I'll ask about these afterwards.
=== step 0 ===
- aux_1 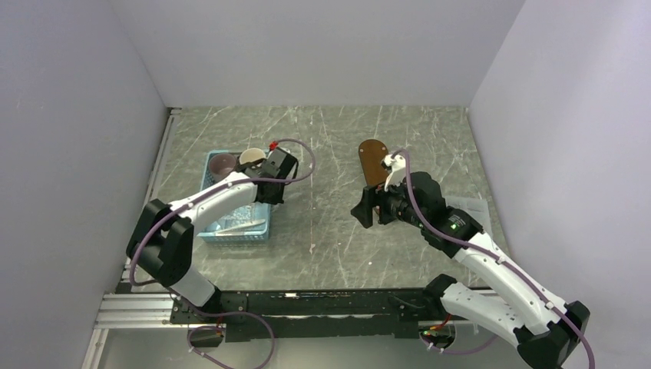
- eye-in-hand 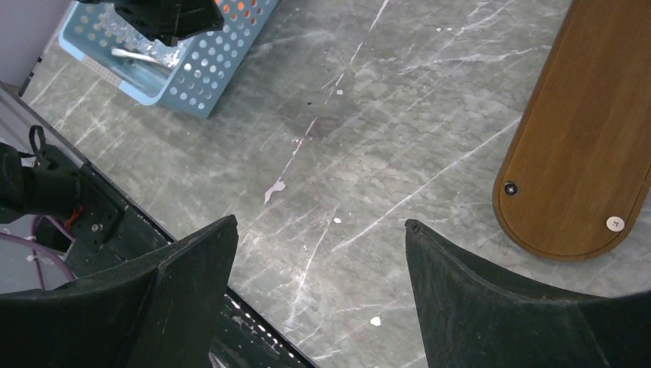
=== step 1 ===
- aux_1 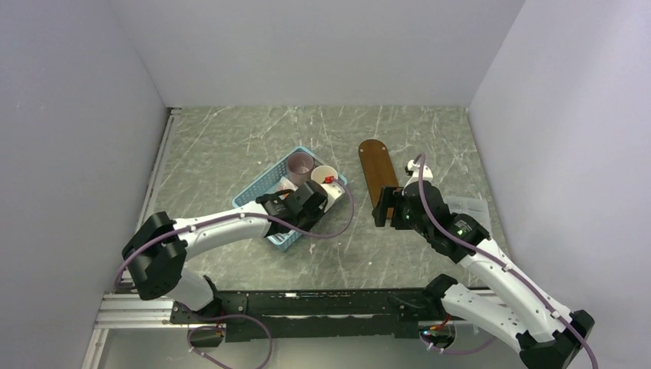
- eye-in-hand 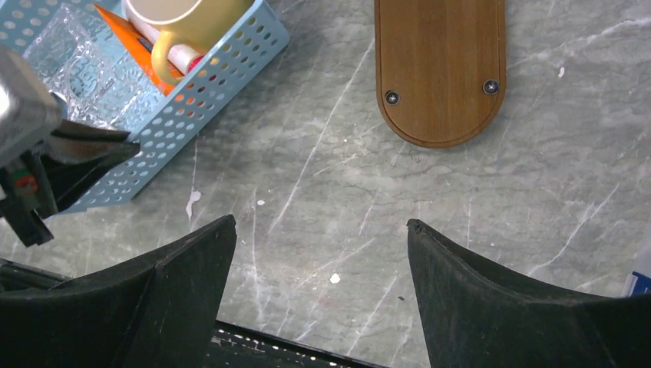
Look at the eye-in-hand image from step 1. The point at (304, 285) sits 33.1 centimetres from the camera.
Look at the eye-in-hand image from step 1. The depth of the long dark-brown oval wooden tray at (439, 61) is 26.9 centimetres.
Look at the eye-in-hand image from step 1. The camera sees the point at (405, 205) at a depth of 30.3 centimetres.
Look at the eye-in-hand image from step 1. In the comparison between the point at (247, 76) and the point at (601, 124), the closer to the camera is the point at (601, 124).
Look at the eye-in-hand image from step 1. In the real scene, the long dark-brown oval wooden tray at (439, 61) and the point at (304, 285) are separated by 23.9 centimetres, point to point.
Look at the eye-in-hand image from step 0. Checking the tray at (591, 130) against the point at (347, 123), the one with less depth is the tray at (591, 130).
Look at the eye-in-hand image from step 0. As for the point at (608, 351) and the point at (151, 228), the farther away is the point at (151, 228).
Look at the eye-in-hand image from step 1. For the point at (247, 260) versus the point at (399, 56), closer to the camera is the point at (399, 56).
